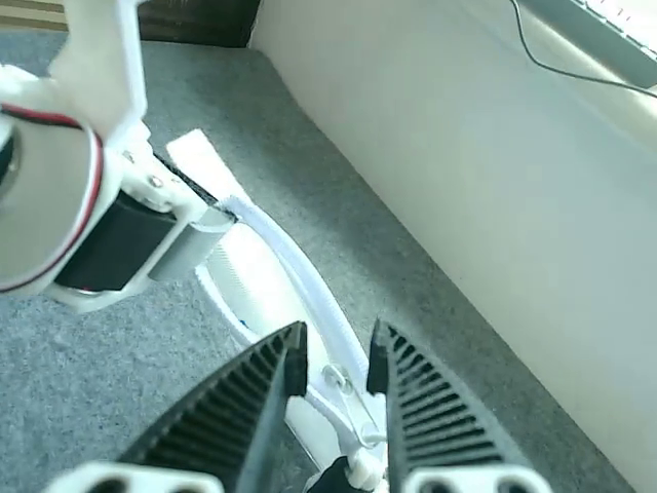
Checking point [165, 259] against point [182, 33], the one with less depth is point [165, 259].
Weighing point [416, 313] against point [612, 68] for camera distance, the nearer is point [612, 68].
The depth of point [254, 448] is 86 mm.
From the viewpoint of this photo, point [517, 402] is 463 mm away.
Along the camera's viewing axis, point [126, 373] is 332 mm out.
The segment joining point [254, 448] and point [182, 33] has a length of 701 mm.
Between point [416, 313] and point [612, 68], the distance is 279 mm.
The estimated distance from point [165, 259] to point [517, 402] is 417 mm.
